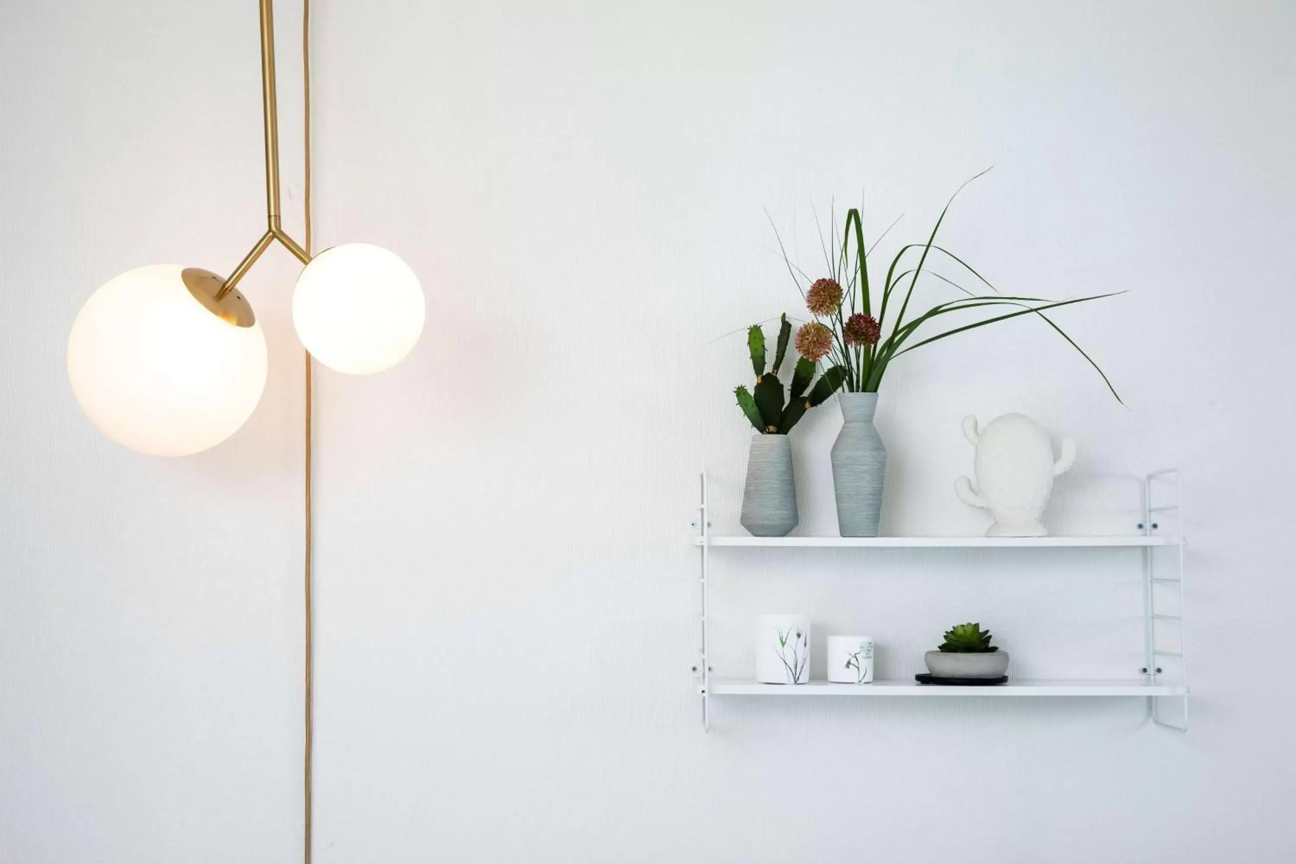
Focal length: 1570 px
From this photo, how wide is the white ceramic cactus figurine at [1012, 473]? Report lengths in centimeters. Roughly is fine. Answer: Best guess: 14 cm.
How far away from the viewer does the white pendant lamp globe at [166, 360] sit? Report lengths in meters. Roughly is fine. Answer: About 1.76 m from the camera.
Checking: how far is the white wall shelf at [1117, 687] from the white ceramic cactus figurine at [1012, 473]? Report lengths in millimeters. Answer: 294 mm or so.
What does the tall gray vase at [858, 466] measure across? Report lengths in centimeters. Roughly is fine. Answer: I'd say 7 cm.
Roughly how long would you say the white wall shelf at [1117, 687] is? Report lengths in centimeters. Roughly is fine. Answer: Maybe 59 cm.
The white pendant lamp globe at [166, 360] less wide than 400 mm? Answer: yes
